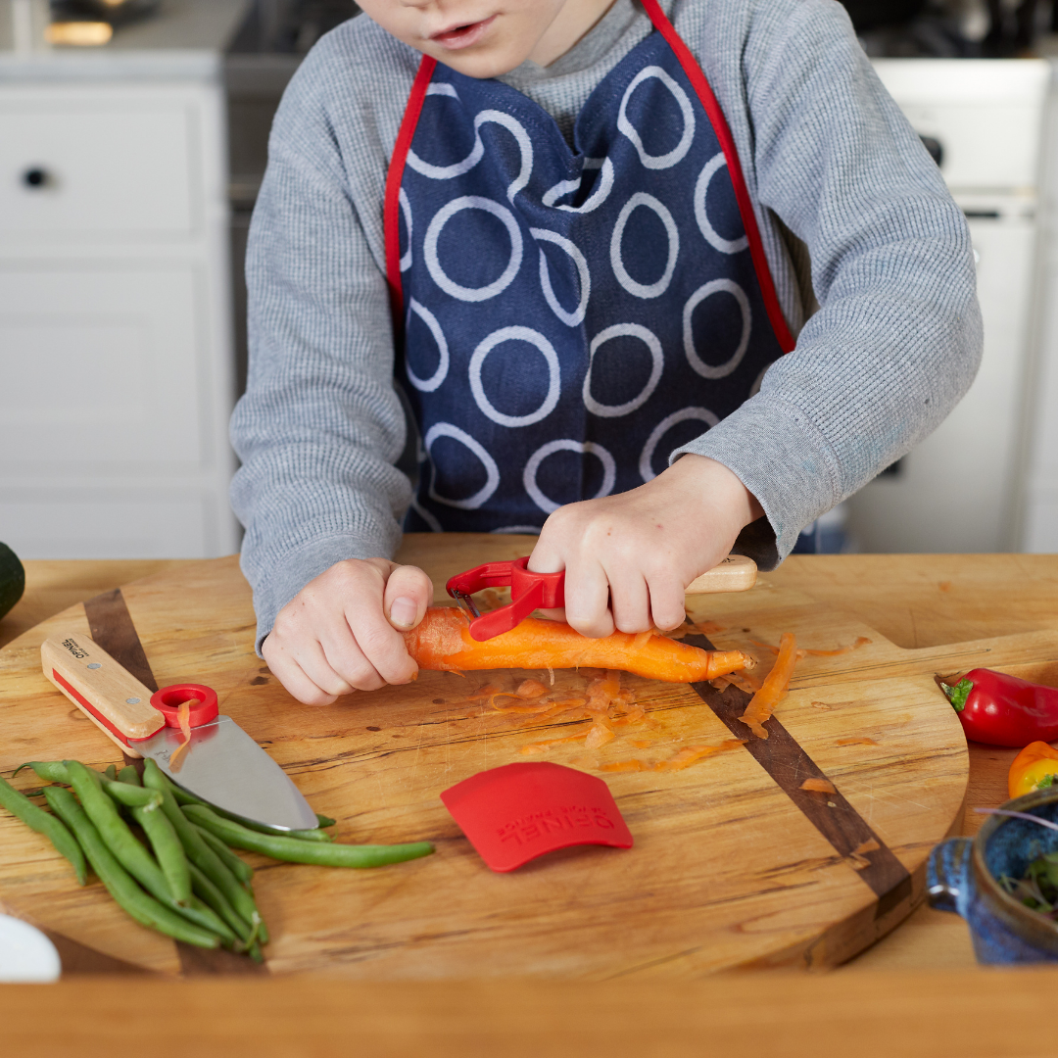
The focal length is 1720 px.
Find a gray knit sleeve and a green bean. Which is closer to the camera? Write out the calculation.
Gray knit sleeve: pixel (315, 351), depth ≈ 104.2 cm
Green bean: pixel (305, 846), depth ≈ 74.4 cm
Depths: 74.4 < 104.2
Closer: green bean
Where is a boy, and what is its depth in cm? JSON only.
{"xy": [581, 307], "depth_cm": 105.6}
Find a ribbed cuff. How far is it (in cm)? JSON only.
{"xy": [774, 472], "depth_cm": 85.2}
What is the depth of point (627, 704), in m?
0.870
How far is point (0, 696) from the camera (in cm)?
88.5
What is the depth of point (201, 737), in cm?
82.4
